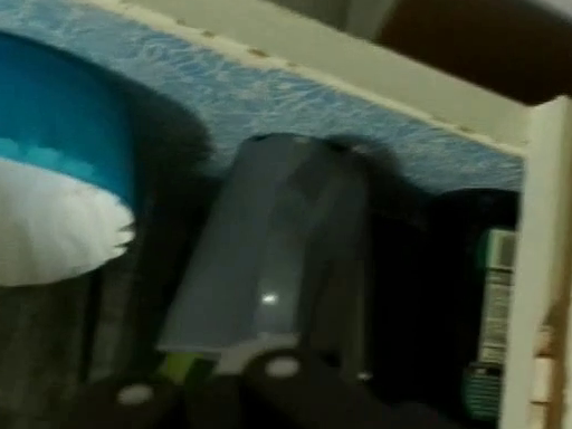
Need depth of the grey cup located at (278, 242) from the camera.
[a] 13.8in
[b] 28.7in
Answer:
a
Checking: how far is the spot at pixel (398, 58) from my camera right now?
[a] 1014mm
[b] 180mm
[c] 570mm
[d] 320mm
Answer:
d
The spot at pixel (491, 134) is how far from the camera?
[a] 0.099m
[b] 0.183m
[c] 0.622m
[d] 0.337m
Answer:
d
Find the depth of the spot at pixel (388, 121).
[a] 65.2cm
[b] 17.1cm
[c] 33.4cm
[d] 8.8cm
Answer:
c
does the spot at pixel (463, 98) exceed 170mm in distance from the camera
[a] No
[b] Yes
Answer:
b
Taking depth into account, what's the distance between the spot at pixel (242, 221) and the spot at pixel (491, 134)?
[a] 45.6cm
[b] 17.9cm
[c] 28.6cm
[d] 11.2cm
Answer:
d
